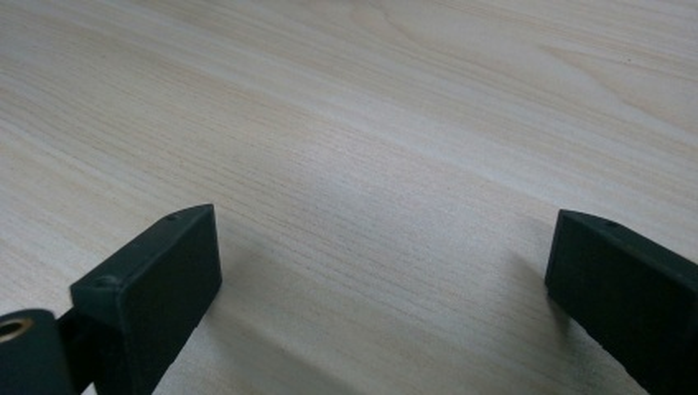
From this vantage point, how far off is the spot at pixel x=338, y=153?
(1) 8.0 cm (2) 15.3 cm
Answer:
(1)
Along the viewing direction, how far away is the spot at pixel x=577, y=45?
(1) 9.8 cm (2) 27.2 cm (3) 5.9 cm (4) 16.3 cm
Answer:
(1)
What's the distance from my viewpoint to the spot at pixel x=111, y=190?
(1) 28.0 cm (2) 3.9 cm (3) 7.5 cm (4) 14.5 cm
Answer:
(3)
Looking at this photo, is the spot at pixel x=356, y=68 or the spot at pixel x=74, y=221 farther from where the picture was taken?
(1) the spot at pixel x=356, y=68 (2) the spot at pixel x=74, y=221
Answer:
(1)
